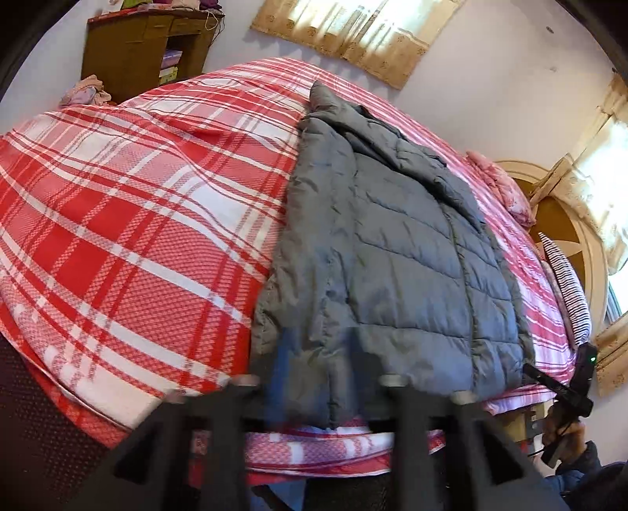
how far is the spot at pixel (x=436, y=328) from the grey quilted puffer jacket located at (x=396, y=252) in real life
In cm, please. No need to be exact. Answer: 8 centimetres.
